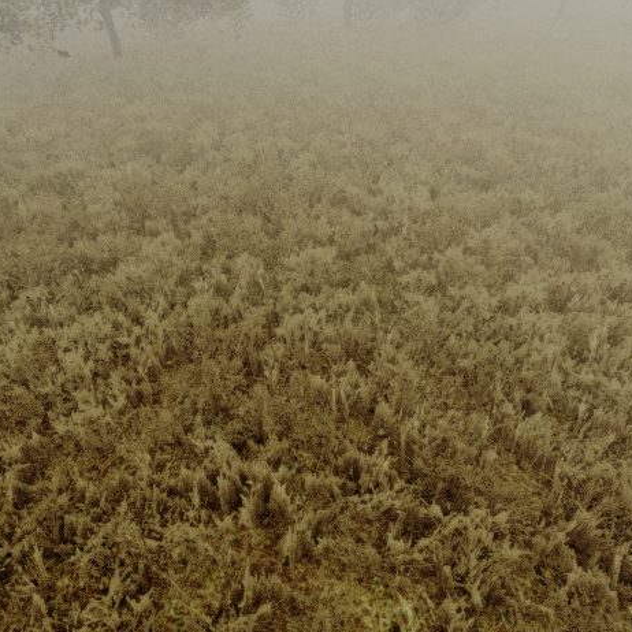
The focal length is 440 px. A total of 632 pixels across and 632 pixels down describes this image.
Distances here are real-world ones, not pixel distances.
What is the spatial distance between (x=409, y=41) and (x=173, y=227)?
19810 mm

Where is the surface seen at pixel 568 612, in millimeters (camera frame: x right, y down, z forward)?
(1383, 1629, 2721)

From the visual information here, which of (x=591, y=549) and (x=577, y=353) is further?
(x=577, y=353)

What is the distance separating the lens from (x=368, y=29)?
79.7 feet

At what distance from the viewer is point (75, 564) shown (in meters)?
3.10

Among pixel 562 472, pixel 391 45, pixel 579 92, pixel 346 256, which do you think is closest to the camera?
pixel 562 472

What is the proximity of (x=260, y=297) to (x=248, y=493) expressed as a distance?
2582 millimetres

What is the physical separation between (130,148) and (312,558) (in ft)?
28.6

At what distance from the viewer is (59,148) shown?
8.96 metres

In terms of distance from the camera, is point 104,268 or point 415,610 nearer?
point 415,610

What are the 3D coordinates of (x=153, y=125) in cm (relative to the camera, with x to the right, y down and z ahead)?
(-393, -462, 992)

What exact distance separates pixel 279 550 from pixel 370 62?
1712 centimetres

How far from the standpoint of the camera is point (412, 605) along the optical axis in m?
3.08

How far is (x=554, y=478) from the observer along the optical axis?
3493 millimetres

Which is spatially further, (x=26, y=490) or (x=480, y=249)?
(x=480, y=249)

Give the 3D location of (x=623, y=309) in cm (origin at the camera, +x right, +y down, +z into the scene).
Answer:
(298, -9, 459)

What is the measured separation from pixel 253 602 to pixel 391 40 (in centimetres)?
2359

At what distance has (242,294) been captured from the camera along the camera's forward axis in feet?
17.8

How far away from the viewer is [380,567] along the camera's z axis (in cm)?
324

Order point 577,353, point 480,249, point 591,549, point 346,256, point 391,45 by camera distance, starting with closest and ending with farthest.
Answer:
point 591,549 → point 577,353 → point 480,249 → point 346,256 → point 391,45

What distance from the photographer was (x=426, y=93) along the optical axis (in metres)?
12.9

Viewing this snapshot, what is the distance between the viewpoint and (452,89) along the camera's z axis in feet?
41.5
